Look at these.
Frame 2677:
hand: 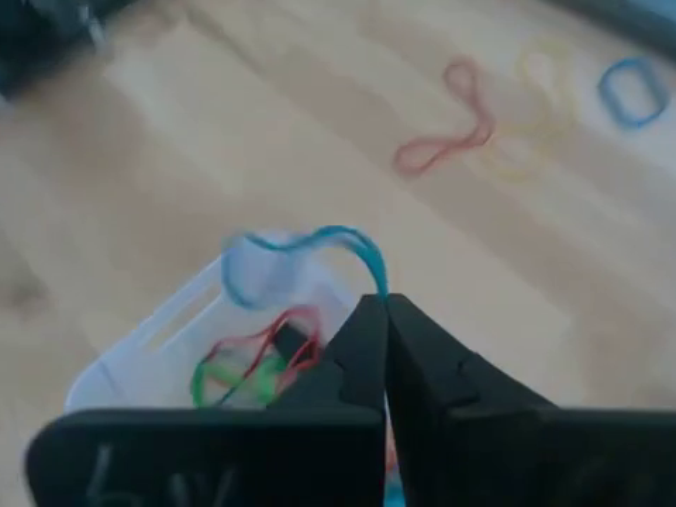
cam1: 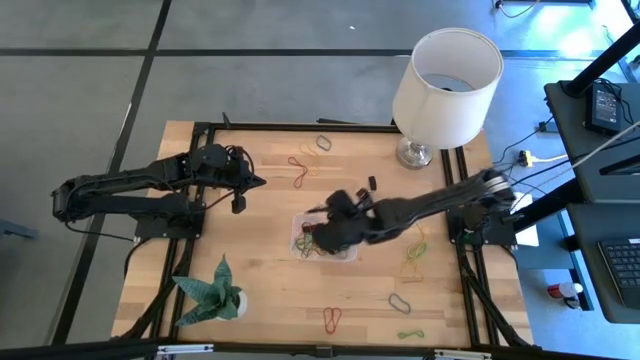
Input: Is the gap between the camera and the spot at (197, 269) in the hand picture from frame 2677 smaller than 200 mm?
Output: no
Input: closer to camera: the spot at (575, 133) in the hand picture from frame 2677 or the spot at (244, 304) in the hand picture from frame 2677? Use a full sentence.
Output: Of the spot at (575, 133) in the hand picture from frame 2677 and the spot at (244, 304) in the hand picture from frame 2677, the camera is closer to the spot at (244, 304) in the hand picture from frame 2677.
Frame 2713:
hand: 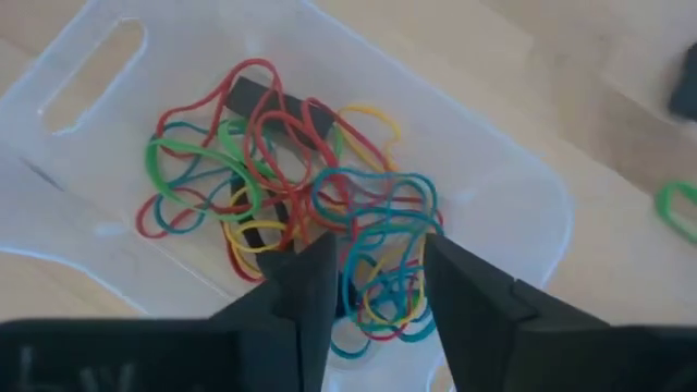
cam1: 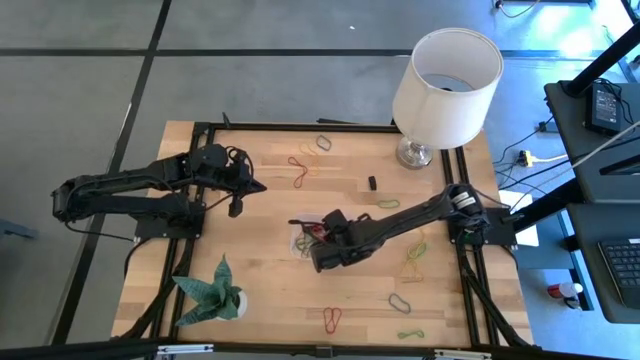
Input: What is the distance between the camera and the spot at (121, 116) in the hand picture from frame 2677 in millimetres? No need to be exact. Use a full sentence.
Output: The spot at (121, 116) in the hand picture from frame 2677 has a depth from the camera of 377 mm.
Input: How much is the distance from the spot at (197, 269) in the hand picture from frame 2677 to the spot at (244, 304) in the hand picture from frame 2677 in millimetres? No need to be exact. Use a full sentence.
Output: The spot at (197, 269) in the hand picture from frame 2677 and the spot at (244, 304) in the hand picture from frame 2677 sit about 44 mm from each other.
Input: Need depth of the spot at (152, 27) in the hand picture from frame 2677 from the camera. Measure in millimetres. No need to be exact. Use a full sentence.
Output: The depth of the spot at (152, 27) in the hand picture from frame 2677 is 422 mm.
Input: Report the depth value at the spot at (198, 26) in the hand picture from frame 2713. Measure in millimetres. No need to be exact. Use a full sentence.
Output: The depth of the spot at (198, 26) in the hand picture from frame 2713 is 211 mm.
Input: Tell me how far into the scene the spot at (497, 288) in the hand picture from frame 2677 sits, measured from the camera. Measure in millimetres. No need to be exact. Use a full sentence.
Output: The depth of the spot at (497, 288) in the hand picture from frame 2677 is 304 mm.
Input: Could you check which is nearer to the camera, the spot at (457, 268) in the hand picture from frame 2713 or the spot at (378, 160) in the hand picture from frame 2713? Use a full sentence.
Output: The nearer to the camera, of the spot at (457, 268) in the hand picture from frame 2713 and the spot at (378, 160) in the hand picture from frame 2713, is the spot at (457, 268) in the hand picture from frame 2713.
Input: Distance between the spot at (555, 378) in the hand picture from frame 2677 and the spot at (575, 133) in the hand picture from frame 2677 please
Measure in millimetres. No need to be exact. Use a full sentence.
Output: Measured in 3D, the distance from the spot at (555, 378) in the hand picture from frame 2677 to the spot at (575, 133) in the hand picture from frame 2677 is 194 mm.
